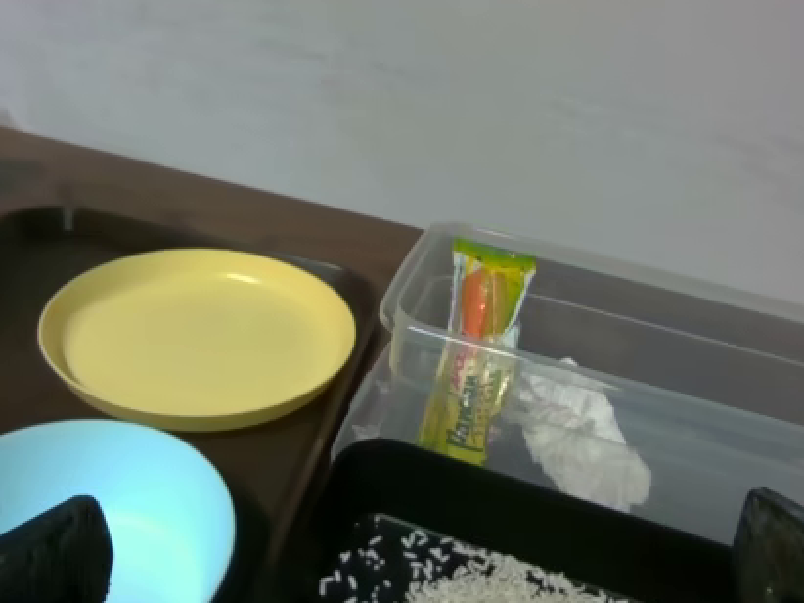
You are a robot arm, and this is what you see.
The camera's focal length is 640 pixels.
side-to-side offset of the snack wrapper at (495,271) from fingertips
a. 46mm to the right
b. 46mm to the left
a
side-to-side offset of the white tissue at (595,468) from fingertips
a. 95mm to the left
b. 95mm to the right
b
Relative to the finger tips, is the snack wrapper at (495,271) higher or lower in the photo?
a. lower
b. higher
b
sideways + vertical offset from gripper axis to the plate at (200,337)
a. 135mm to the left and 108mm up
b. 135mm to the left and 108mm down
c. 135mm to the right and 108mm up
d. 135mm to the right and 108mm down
b
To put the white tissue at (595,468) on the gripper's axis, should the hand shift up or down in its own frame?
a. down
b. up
a
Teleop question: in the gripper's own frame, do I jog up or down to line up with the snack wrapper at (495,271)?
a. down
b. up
a
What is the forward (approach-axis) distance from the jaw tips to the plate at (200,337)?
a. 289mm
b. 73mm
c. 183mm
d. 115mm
a
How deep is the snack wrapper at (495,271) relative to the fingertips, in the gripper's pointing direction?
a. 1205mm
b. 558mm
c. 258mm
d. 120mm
c
